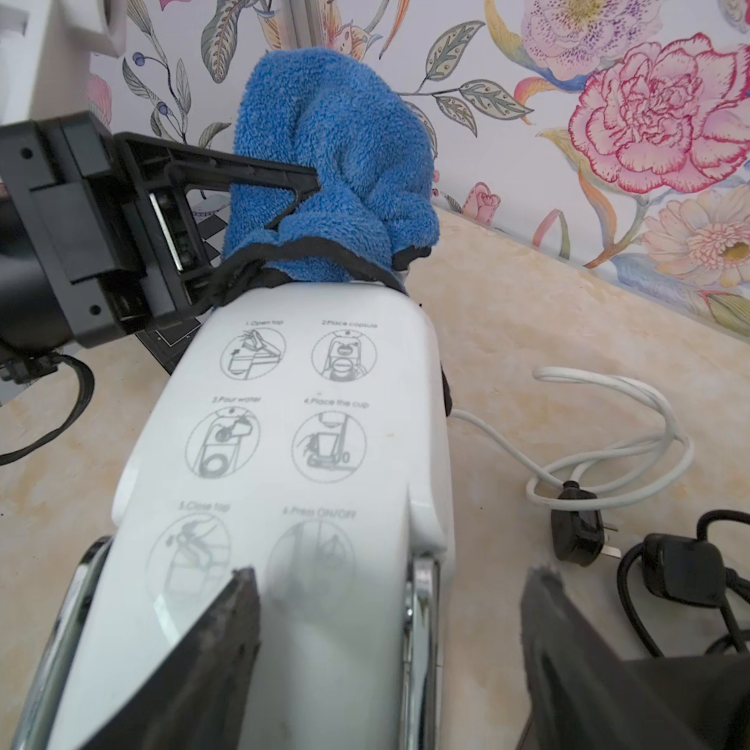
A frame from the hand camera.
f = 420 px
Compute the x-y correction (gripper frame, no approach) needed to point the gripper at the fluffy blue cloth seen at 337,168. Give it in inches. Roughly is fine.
left: 1 in, up: 3 in
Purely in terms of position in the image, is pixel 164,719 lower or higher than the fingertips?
lower
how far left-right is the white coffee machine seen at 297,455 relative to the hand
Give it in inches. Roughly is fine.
left: 1 in
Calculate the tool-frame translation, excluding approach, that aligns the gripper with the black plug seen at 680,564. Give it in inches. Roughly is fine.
right: 8 in, down: 6 in
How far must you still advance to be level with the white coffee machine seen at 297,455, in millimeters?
33 mm
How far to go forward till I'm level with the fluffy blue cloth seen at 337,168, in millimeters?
138 mm
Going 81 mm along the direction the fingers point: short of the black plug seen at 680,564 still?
yes
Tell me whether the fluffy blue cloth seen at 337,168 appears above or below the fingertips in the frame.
above
